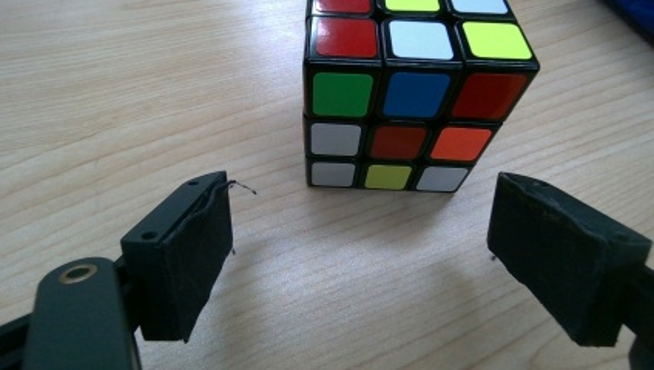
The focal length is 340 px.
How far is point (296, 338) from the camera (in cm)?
9.8
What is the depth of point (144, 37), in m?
0.171
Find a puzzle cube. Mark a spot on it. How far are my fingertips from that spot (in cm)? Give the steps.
Where the fingertips would meet: pixel (355, 207), depth ≈ 11.4 cm
Puzzle cube: pixel (414, 99), depth ≈ 7.8 cm
Ahead = object depth - fingertip depth = 7.8 - 11.4 = -3.6 cm
Right of the fingertips ≈ 1.1 cm
Down from the fingertips ≈ -2.7 cm
Distance = √(ahead² + right² + down²) = √((-3.6)² + 1.1² + (-2.7)²) = 4.6 cm
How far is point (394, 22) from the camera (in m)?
0.079
